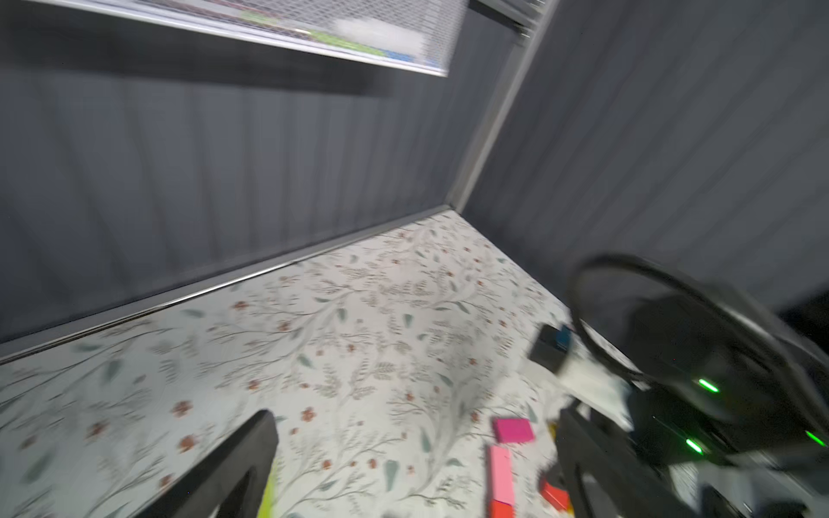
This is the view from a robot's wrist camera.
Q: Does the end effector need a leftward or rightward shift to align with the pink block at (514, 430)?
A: right
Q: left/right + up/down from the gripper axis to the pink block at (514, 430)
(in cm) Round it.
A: right 15 cm and down 32 cm
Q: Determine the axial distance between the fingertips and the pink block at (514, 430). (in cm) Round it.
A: about 22 cm
